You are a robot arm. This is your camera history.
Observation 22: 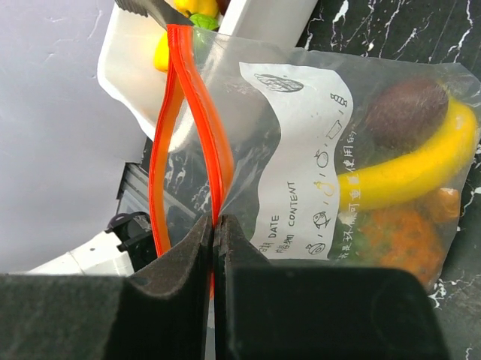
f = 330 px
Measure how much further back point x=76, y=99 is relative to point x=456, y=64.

The gap is 317 mm.

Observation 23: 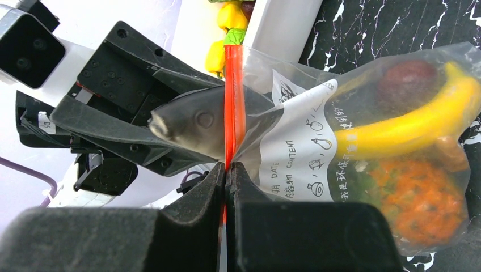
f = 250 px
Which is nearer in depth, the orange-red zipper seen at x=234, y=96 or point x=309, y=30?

It's the orange-red zipper seen at x=234, y=96.

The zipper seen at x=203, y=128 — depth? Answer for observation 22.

Close to 136 mm.

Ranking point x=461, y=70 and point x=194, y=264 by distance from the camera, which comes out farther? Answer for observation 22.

It's point x=461, y=70.

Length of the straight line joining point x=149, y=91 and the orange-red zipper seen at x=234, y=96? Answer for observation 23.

Close to 107 mm.

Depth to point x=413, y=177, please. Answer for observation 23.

241 mm or so.

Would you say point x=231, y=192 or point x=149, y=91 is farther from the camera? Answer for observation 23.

Point x=149, y=91 is the more distant one.

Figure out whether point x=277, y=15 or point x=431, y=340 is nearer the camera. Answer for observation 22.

Closer: point x=431, y=340

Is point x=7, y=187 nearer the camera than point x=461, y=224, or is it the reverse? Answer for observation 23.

Point x=461, y=224 is closer to the camera.

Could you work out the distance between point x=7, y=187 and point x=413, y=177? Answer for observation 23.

roughly 795 mm

